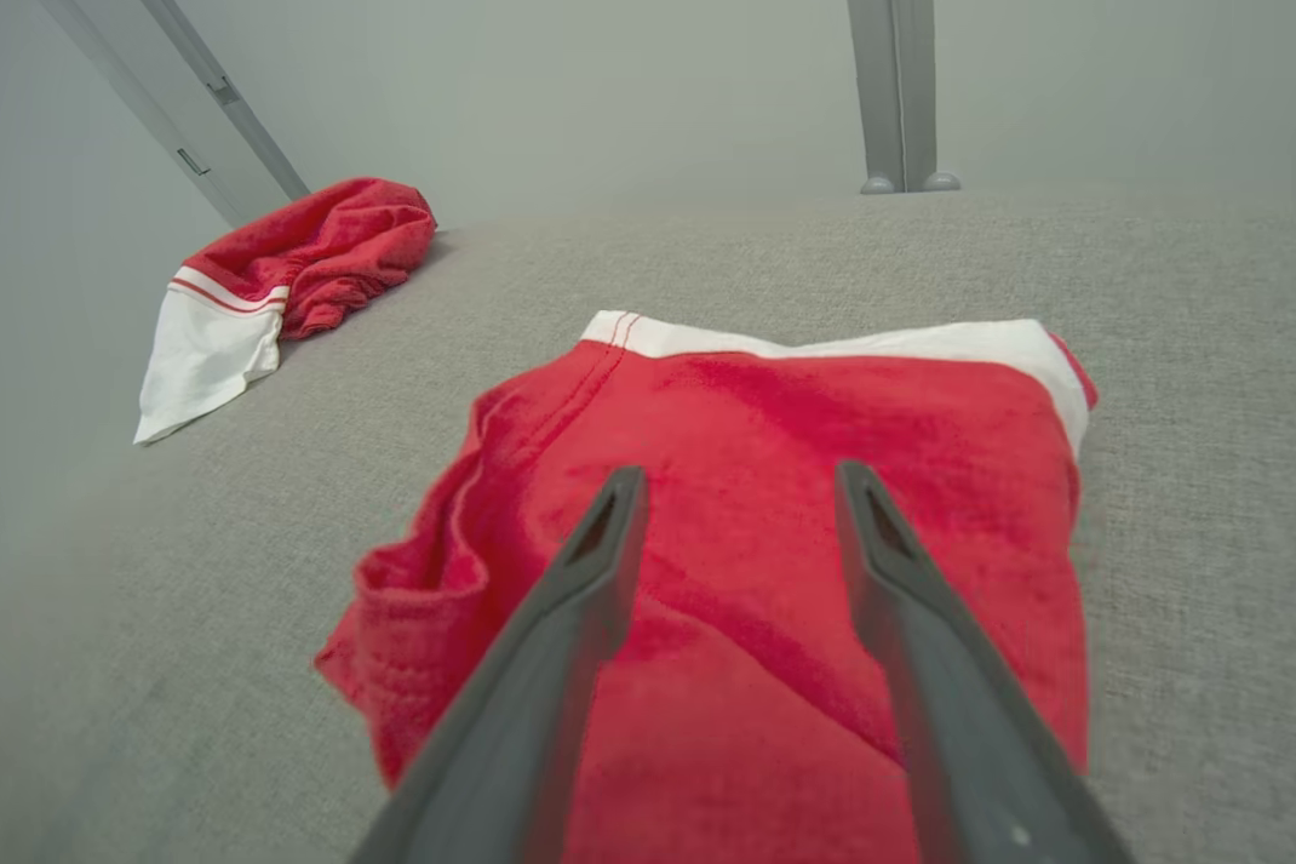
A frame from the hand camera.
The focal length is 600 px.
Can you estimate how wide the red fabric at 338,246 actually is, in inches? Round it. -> 6 in
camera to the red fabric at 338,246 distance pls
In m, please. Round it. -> 0.44 m
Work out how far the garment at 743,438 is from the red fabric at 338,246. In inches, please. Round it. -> 17 in
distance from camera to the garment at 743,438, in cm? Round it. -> 16 cm
